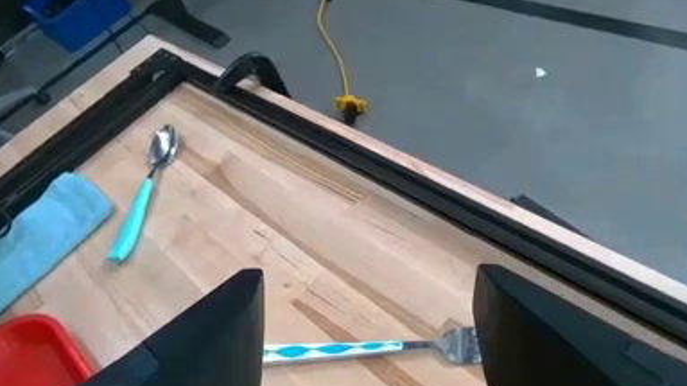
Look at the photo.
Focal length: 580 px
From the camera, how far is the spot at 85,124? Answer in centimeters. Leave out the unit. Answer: 78.2
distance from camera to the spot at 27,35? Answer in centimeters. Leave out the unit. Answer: 321.8
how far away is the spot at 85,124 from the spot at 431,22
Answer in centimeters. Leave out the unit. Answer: 170.1
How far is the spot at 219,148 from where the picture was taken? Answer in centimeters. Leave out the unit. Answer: 67.5
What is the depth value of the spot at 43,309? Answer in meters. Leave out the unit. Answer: 0.585
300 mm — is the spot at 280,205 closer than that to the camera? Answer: no
